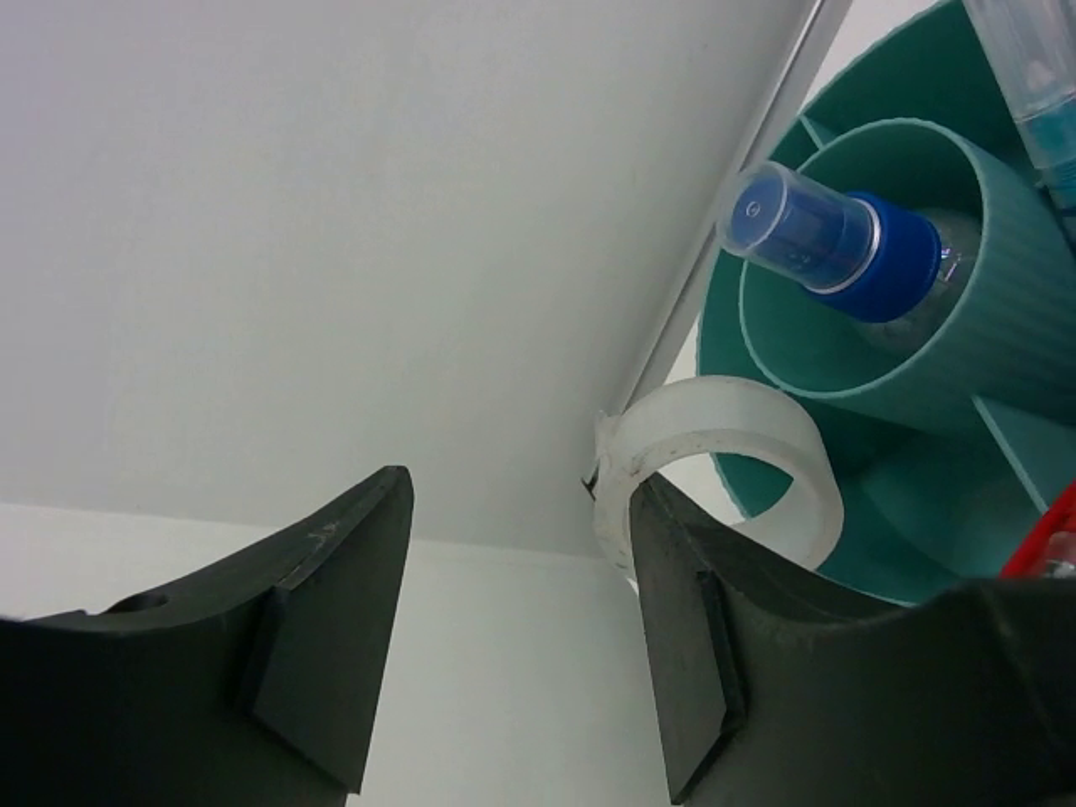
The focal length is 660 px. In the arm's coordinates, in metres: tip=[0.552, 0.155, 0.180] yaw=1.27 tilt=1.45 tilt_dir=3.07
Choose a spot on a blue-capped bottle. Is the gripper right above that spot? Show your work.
Blue-capped bottle: pixel (886, 264)
Spot straight below the gripper: (855, 538)
Error right in the picture ≈ 0.071 m
Error up in the picture ≈ 0.028 m
Picture right, in the arm's axes = (cos(yaw), sin(yaw)) = (cos(1.27), sin(1.27)) = (0.296, 0.955)
Picture up, in the arm's axes = (-sin(yaw), cos(yaw)) = (-0.955, 0.296)
Move = error right · picture right + error up · picture up = 0.071 · (0.296, 0.955) + 0.028 · (-0.955, 0.296) = (-0.006, 0.076) m
Goal = tip + move = (0.552, 0.155) + (-0.006, 0.076) = (0.546, 0.231) m
Distance to move = √((-0.006)² + 0.076²) = 0.076 m
Lined up (within 0.02 m)? 0.076 ≥ 0.02, so no
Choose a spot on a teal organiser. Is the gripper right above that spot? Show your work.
Teal organiser: pixel (935, 471)
Spot straight below the gripper: (855, 538)
Error right in the picture ≈ 0.017 m
Error up in the picture ≈ 0.019 m
Picture right, in the arm's axes = (cos(yaw), sin(yaw)) = (cos(1.27), sin(1.27)) = (0.296, 0.955)
Picture up, in the arm's axes = (-sin(yaw), cos(yaw)) = (-0.955, 0.296)
Move = error right · picture right + error up · picture up = 0.017 · (0.296, 0.955) + 0.019 · (-0.955, 0.296) = (-0.013, 0.022) m
Goal = tip + move = (0.552, 0.155) + (-0.013, 0.022) = (0.539, 0.177) m
Distance to move = √((-0.013)² + 0.022²) = 0.026 m
Lined up (within 0.02 m)? 0.026 ≥ 0.02, so no
